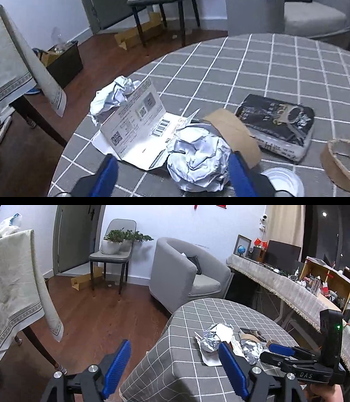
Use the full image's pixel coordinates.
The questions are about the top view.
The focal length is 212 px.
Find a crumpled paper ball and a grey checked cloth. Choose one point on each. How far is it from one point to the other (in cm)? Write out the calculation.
Crumpled paper ball: pixel (198, 162), depth ≈ 14.0 cm
Grey checked cloth: pixel (328, 81), depth ≈ 22.2 cm
Difference in the image plane ≈ 19.8 cm
Depth difference = 22.2 − 14.0 = 8.2 cm
Total distance = √(difference in the image plane² + depth difference²) = √(19.8² + 8.2²) = 21.4 cm
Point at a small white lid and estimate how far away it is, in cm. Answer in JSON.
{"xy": [283, 183], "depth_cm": 13.1}
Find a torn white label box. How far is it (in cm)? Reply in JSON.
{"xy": [138, 133], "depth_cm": 20.1}
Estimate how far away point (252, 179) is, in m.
0.087
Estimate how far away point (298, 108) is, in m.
0.171
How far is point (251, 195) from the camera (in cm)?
7.9
